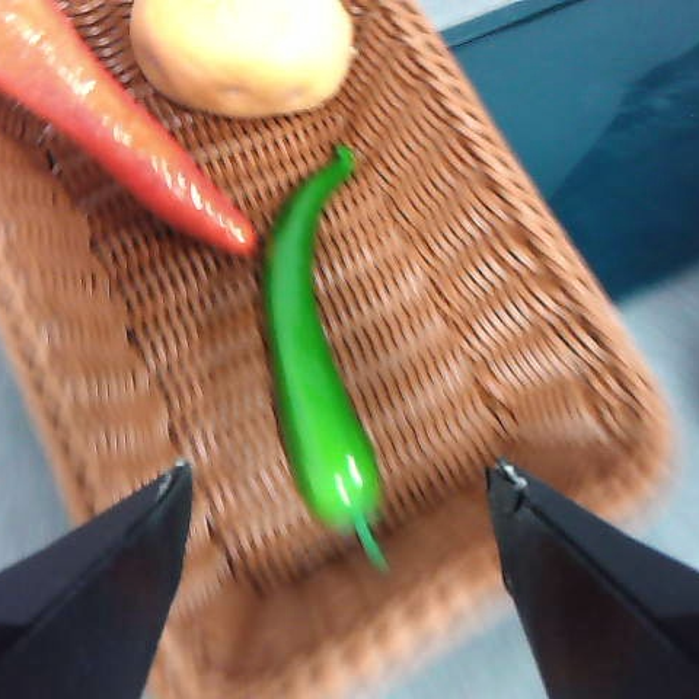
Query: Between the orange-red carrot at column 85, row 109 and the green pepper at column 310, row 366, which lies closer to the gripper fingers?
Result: The green pepper.
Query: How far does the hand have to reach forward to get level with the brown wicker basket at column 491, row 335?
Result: Approx. 0.144 meters.
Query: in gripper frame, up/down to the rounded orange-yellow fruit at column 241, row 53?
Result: Up by 0.090 meters.
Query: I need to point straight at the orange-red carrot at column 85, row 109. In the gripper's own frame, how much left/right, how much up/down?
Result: Left by 0.097 meters and up by 0.069 meters.
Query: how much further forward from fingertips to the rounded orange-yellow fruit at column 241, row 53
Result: Approx. 0.169 meters.
